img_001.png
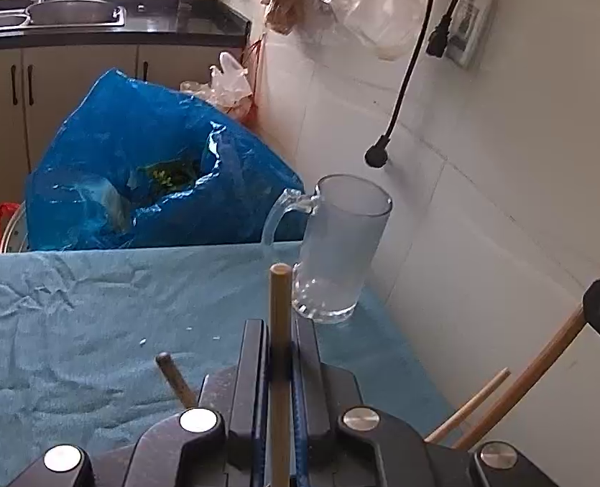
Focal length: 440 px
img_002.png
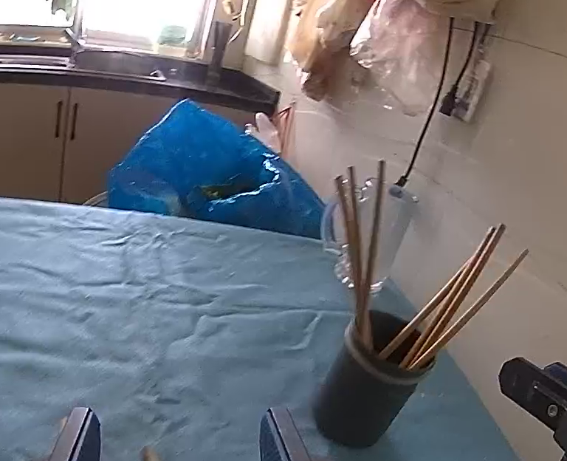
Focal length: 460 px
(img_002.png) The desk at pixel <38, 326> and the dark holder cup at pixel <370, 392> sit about 305 mm from each other.
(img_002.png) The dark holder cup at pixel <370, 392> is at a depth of 347 mm.
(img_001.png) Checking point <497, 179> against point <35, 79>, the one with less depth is point <497, 179>.
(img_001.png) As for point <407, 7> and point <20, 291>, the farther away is point <407, 7>.
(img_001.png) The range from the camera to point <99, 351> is 390 mm.
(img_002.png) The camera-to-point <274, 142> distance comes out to 1384 mm.
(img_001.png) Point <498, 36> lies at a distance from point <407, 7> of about 156 mm.
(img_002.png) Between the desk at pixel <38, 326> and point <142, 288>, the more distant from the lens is point <142, 288>.
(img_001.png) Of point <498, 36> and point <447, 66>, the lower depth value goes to point <498, 36>.
